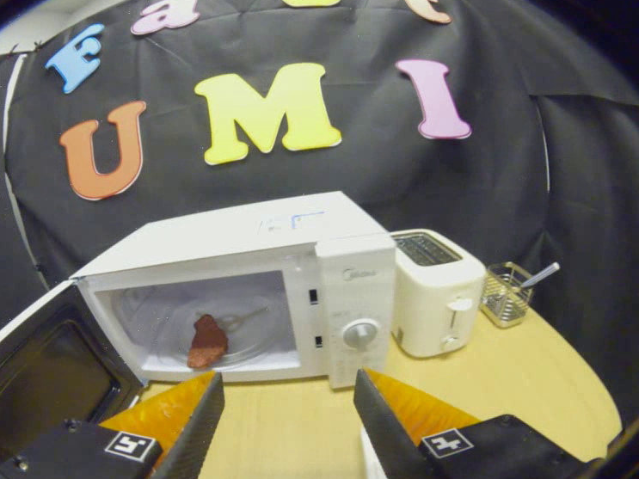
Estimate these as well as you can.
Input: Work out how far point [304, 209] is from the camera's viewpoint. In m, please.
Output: 0.435
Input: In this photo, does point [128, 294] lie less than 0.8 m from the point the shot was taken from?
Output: Yes
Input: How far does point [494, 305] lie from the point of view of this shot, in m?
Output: 0.446
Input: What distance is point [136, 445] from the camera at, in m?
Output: 0.046
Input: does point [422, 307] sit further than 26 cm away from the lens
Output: Yes
